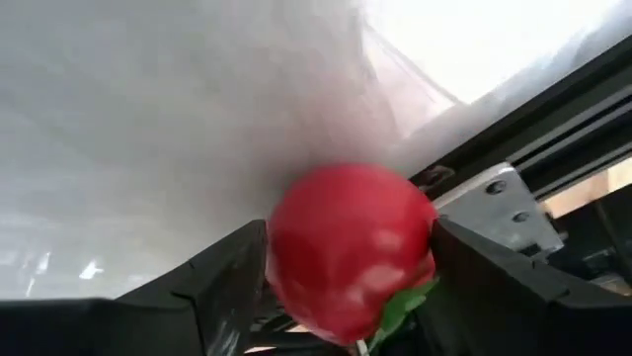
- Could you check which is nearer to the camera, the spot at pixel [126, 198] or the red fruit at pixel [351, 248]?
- The red fruit at pixel [351, 248]
